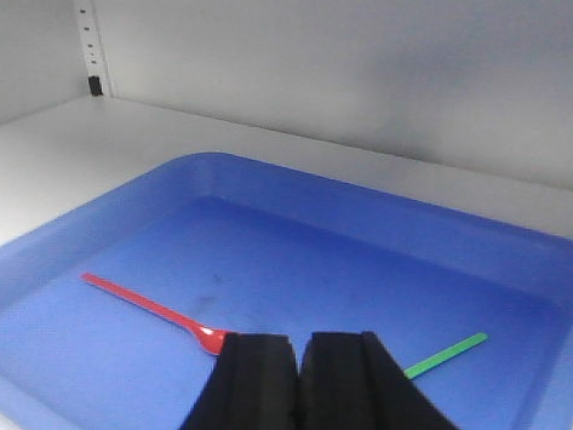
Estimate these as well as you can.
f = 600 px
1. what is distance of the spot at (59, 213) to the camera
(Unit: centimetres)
The camera is 48.3cm from the spot at (59, 213).
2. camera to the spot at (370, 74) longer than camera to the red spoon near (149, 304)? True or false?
True.
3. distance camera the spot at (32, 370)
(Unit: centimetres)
Roughly 31.7cm from the viewpoint.
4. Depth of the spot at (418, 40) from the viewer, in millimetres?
Roughly 498mm from the viewpoint.
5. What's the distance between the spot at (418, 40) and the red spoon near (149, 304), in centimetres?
That's roughly 30.7cm.
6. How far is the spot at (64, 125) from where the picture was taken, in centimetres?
Somewhere near 65.8cm.
